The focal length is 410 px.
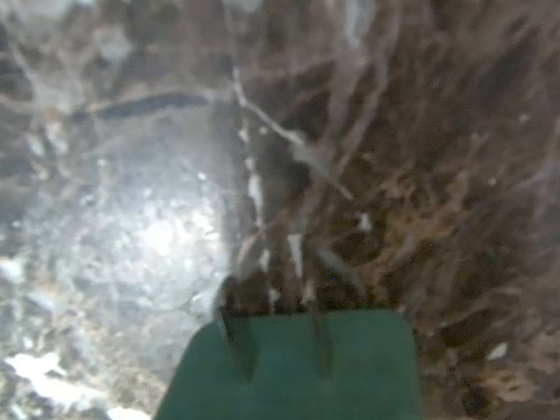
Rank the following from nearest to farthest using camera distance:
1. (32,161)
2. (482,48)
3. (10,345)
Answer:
1. (482,48)
2. (32,161)
3. (10,345)

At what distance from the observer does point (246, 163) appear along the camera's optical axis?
69 mm

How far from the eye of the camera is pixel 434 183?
0.064 metres

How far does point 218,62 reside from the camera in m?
0.063

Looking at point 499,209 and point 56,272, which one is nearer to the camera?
point 499,209

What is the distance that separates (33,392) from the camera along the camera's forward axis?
10.3 cm

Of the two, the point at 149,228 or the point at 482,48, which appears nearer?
the point at 482,48

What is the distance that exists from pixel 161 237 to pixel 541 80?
67mm

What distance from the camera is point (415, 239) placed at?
68 mm

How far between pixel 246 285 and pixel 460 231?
0.040 meters

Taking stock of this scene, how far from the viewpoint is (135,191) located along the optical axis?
0.075m

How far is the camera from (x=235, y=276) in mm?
78

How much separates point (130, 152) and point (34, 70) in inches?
0.66

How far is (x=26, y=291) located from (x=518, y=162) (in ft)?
0.305

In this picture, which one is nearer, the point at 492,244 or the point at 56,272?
the point at 492,244

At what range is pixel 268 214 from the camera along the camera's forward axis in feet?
0.236

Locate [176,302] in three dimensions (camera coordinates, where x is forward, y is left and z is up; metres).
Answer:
(0.084, 0.019, -0.017)

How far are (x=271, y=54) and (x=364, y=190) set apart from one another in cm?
2.4

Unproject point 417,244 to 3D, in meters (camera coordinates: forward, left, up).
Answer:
(0.069, -0.024, -0.006)

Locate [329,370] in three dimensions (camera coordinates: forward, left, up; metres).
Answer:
(0.066, -0.008, -0.024)

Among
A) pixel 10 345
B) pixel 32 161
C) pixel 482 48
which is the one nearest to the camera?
pixel 482 48

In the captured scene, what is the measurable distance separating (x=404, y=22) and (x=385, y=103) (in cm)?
1.1

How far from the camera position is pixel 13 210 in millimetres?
82
